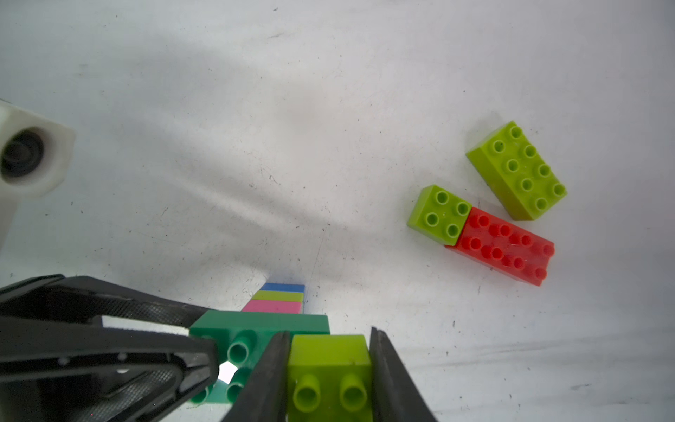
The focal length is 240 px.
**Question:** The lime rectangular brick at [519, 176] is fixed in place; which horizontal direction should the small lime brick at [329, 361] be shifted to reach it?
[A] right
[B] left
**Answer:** A

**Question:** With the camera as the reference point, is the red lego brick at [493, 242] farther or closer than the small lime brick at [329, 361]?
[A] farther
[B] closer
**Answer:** A

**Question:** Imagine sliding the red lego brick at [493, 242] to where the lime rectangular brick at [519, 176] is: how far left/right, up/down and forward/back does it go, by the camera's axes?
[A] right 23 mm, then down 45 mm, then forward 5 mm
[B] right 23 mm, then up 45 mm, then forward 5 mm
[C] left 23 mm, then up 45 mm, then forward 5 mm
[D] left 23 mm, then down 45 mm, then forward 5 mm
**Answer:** B

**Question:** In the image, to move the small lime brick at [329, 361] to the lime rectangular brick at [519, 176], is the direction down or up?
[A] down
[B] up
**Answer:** B

